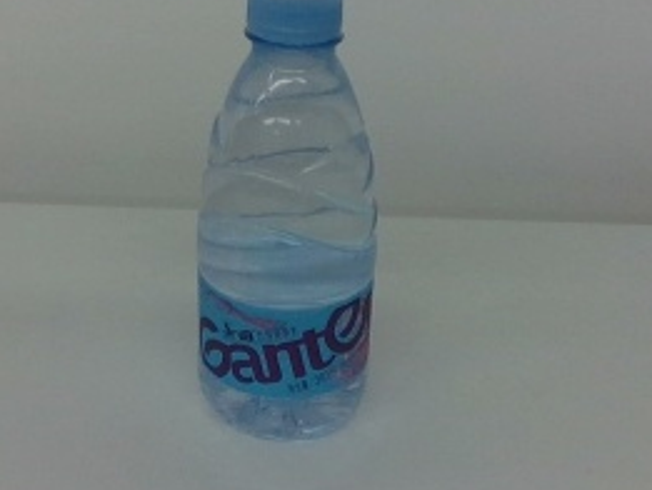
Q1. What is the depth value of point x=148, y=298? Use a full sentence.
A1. In this image, the depth of point x=148, y=298 is roughly 529 millimetres.

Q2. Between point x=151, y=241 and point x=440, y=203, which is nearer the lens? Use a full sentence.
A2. When point x=440, y=203 and point x=151, y=241 are compared by distance to the camera, the closer is point x=151, y=241.

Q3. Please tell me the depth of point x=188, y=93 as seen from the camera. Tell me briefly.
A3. Along the camera's viewing axis, point x=188, y=93 is 639 millimetres out.

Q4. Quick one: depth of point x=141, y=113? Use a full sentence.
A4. In this image, the depth of point x=141, y=113 is roughly 644 millimetres.

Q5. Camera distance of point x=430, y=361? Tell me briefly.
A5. Along the camera's viewing axis, point x=430, y=361 is 496 millimetres out.

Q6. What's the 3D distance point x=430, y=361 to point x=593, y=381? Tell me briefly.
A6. Point x=430, y=361 and point x=593, y=381 sit about 71 millimetres from each other.

